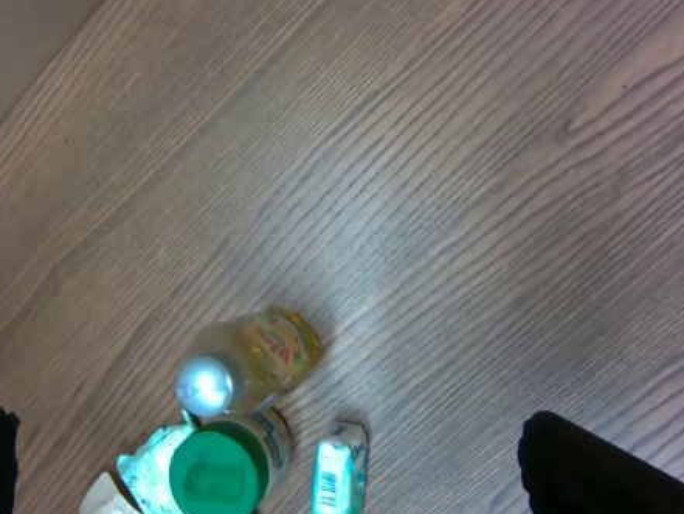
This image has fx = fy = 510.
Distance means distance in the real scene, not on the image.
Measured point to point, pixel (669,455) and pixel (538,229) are 17.3 centimeters apart.
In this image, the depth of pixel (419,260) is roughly 39.4 centimeters.
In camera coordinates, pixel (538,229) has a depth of 38.2 centimeters.
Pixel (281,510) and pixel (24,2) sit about 47.2 centimeters from each other.
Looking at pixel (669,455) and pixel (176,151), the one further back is pixel (176,151).
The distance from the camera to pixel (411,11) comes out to 39.8 centimeters.
